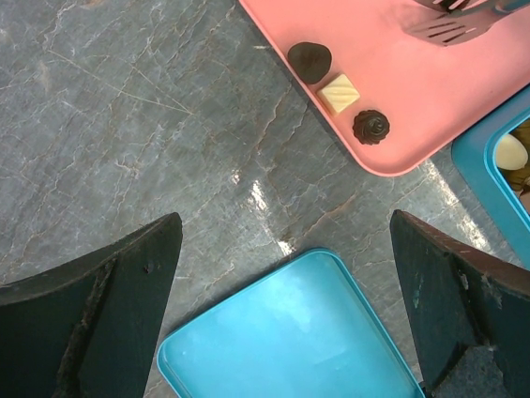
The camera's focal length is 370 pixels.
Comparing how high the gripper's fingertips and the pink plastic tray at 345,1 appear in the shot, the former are lower.
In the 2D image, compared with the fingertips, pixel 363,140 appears higher.
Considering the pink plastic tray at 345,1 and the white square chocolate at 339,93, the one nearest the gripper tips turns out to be the white square chocolate.
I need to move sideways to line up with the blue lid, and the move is 0.4 in to the right.
